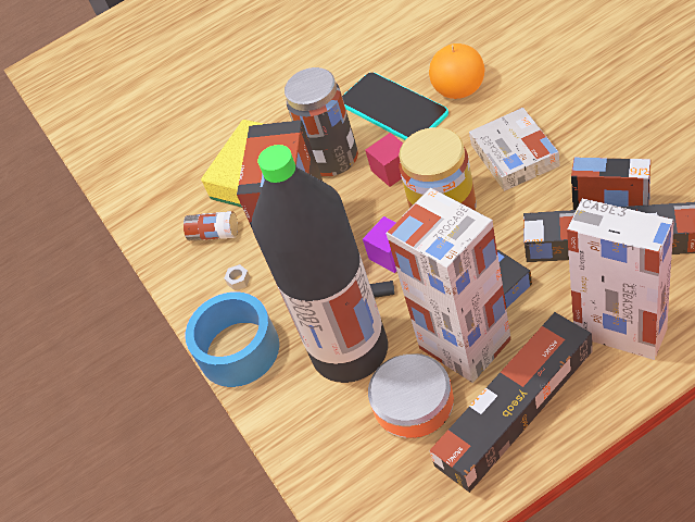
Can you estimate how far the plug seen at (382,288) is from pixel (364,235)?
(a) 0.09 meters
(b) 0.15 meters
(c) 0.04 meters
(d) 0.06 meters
a

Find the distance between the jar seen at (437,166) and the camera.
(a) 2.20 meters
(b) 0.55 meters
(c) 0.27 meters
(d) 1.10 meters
d

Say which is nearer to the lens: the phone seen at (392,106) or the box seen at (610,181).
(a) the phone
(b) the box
b

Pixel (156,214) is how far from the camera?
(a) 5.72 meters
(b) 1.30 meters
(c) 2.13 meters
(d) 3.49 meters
b

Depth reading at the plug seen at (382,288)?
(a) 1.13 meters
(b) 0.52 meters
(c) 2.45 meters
a

